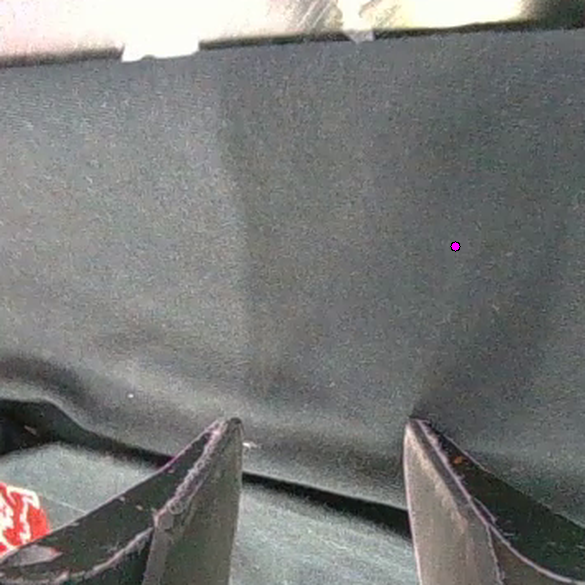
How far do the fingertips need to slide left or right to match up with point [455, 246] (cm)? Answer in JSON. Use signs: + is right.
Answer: {"right_cm": 2.4}
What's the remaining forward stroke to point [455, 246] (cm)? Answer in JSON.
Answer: {"estimate_cm": 0.7}
